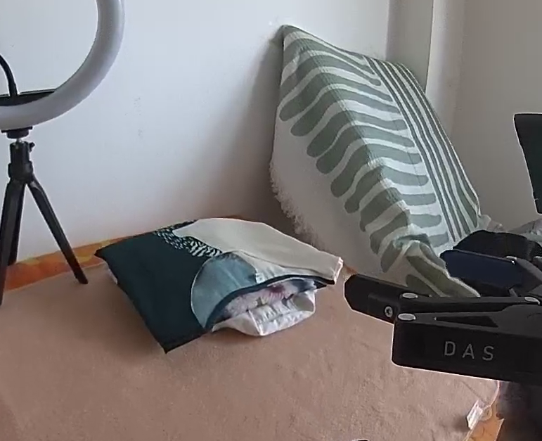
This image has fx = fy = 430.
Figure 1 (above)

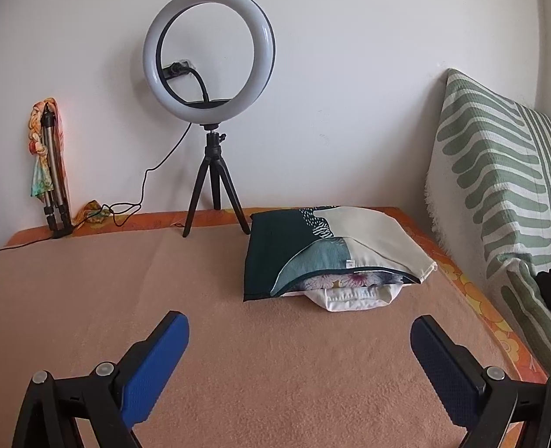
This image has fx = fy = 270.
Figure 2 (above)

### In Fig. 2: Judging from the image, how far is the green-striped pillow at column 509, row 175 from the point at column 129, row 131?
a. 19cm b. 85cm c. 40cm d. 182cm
b.

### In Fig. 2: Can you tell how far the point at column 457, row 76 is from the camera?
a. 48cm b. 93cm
a.

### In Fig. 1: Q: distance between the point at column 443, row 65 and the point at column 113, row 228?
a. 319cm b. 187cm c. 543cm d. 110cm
d.

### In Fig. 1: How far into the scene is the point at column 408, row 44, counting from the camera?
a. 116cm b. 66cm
a.

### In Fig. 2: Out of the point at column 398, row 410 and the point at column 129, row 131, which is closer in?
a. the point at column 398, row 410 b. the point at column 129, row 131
a.

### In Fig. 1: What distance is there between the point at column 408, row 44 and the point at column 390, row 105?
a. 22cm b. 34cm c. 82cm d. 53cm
b.

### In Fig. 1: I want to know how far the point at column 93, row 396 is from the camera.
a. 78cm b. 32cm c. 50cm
b.

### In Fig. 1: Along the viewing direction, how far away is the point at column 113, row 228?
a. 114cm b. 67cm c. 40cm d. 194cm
b.

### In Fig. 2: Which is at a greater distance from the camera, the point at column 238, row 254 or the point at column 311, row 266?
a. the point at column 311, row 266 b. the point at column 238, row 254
b.

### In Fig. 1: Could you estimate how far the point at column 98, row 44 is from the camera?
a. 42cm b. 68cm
a.

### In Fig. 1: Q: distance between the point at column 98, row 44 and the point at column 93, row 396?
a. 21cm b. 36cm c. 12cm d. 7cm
b.

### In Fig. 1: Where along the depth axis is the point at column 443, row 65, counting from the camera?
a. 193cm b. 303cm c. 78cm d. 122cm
d.

